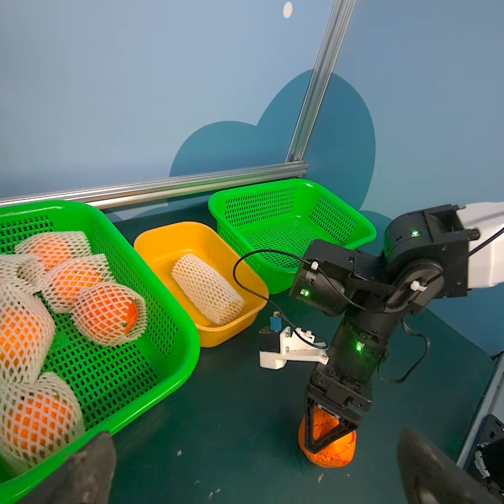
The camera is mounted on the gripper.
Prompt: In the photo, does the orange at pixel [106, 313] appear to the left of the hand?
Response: yes

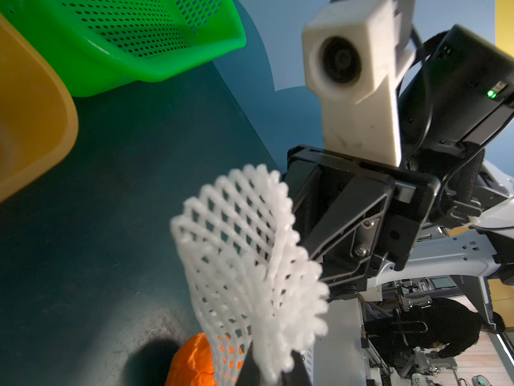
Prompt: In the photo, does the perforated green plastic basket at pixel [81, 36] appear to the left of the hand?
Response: yes

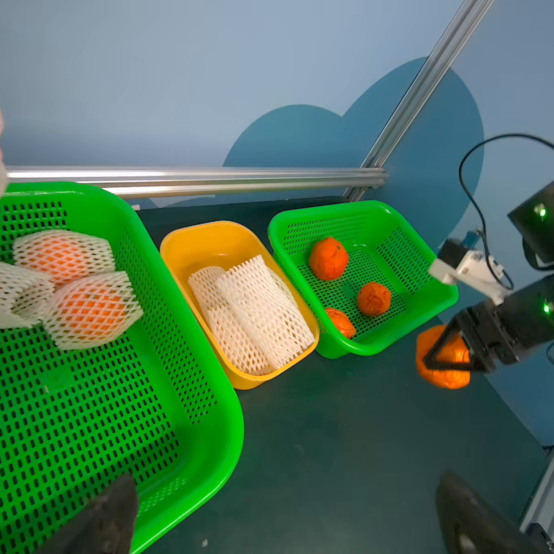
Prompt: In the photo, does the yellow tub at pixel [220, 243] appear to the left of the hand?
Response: yes

